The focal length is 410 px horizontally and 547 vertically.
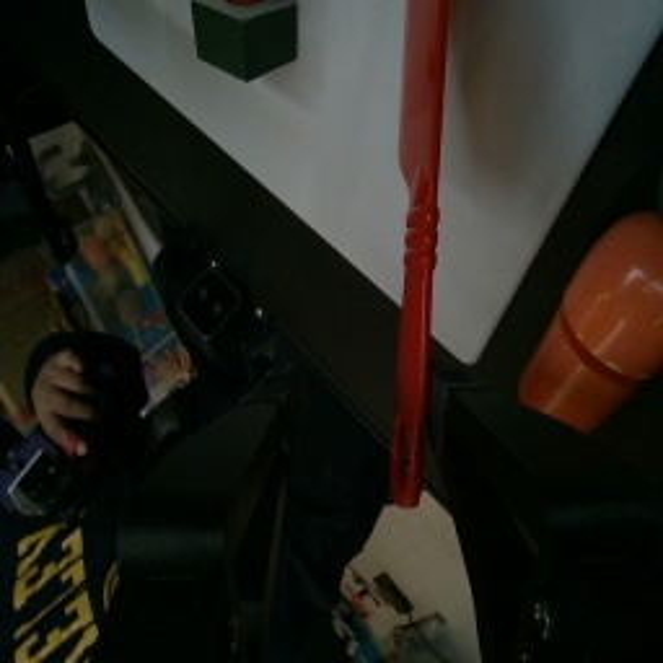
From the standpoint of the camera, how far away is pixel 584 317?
14.5cm

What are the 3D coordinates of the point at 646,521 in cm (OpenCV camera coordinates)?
(5.5, 2.5, 7.0)

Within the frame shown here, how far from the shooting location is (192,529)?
70 mm

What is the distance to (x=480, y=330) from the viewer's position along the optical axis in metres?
0.205

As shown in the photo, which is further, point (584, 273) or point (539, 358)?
point (539, 358)

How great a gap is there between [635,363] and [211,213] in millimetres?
285

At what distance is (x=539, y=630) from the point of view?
0.076 m

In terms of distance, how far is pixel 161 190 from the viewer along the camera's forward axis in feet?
1.186

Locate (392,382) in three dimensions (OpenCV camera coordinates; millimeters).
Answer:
(38, 24, 266)

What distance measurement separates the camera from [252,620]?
99 millimetres

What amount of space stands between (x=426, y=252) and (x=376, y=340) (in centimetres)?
14.3

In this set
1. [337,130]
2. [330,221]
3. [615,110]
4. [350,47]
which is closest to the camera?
[615,110]

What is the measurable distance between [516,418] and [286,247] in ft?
0.680

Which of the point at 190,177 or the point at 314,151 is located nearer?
the point at 314,151

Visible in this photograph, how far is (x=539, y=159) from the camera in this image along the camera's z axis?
0.155 meters

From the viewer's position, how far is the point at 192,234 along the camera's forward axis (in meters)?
0.357

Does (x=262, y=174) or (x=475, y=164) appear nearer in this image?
(x=475, y=164)

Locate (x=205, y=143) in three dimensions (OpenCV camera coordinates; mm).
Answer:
(-92, -101, 288)

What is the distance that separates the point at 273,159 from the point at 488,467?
201 mm

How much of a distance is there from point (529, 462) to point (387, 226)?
0.150m

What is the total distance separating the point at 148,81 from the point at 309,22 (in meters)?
0.170

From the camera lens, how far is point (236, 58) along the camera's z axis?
185 millimetres

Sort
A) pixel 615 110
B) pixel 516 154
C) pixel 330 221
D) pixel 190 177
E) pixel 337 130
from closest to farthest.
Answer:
pixel 615 110
pixel 516 154
pixel 337 130
pixel 330 221
pixel 190 177
